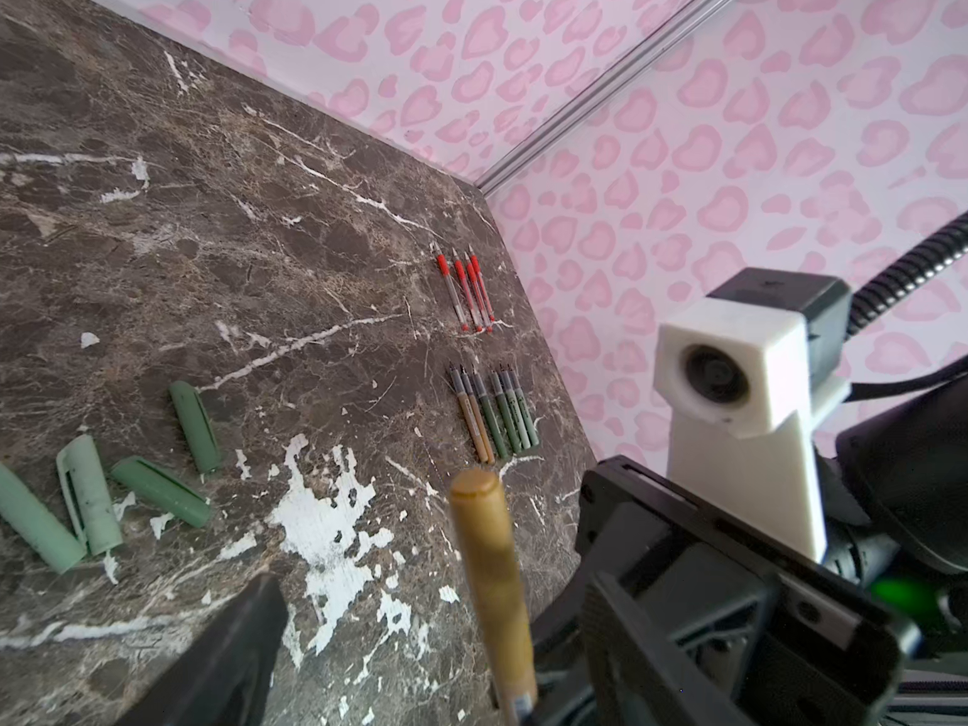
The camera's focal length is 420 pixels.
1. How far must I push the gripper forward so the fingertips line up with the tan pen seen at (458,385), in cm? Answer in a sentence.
The forward offset of the tan pen seen at (458,385) from the gripper's fingertips along the approach axis is 39.9 cm.
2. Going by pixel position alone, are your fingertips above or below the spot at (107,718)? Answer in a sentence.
The fingertips appear above the spot at (107,718) in the photo.
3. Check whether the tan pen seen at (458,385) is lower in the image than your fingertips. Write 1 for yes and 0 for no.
0.
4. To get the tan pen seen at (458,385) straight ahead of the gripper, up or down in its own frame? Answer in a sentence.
In the gripper frame, pointing straight at the tan pen seen at (458,385) requires the gripper to move down.
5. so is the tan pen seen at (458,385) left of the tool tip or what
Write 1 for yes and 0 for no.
0
